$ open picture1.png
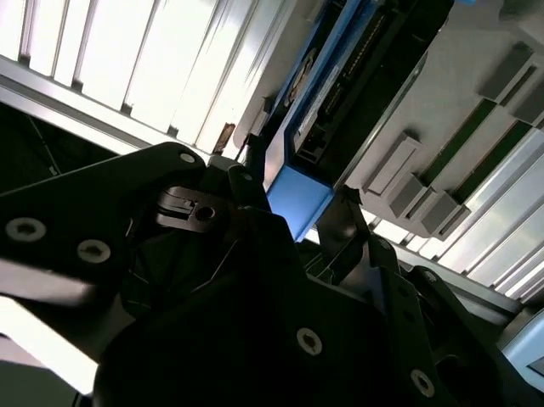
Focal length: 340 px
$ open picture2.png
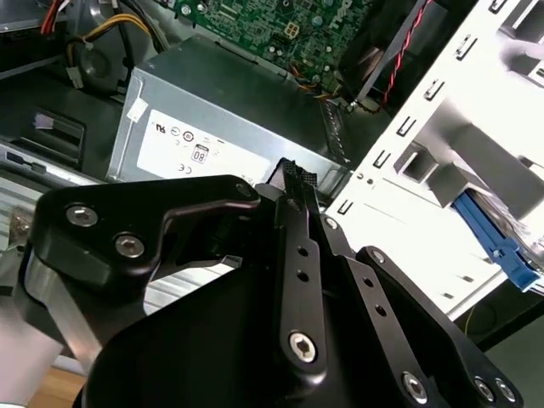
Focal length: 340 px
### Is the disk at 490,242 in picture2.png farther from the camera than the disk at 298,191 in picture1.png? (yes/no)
yes

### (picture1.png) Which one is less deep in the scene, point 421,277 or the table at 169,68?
point 421,277

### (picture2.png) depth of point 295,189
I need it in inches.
5.5 in

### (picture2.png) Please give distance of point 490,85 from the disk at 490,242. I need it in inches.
6.1 in

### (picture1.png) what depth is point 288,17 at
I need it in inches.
9.3 in

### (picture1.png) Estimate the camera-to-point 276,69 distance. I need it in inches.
9.7 in

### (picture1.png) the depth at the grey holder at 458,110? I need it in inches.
10.1 in

